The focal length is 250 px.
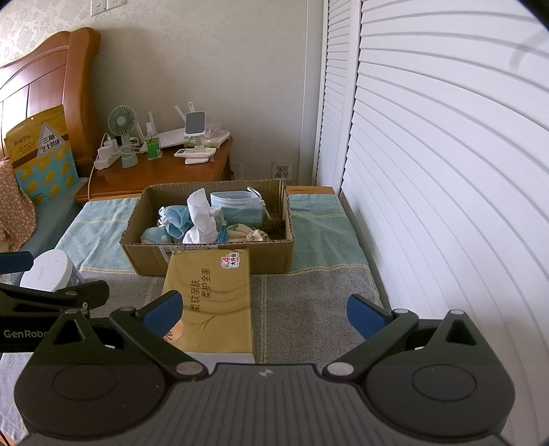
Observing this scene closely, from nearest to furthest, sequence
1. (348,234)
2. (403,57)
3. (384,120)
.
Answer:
(403,57) → (384,120) → (348,234)

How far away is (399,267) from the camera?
290 millimetres

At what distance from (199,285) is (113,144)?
79.7cm

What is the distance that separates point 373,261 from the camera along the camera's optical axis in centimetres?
37.1

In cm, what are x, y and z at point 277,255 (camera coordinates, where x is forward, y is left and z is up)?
(31.5, -1.3, -2.2)

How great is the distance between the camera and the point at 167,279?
0.26 m

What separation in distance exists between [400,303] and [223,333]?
21.6cm

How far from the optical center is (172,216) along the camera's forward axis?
1.037 ft

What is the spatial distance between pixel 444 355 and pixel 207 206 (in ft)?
1.01

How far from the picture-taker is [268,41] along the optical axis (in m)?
0.71

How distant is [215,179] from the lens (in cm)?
68.7

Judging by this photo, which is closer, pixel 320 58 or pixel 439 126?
pixel 439 126

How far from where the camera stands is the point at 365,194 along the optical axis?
1.323 ft

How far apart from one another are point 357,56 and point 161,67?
750mm

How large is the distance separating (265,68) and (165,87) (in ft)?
1.25

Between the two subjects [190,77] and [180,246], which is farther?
[190,77]

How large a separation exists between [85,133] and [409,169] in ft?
3.18

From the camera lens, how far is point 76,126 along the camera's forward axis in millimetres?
660

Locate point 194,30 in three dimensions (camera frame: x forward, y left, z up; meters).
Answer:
(0.664, 0.256, 0.739)

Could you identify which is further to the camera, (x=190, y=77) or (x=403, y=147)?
(x=190, y=77)

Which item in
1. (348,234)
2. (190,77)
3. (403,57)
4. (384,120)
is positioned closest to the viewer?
(403,57)

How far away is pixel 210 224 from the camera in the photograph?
323mm

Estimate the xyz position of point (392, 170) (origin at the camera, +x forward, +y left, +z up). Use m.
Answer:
(0.302, -0.166, 0.088)
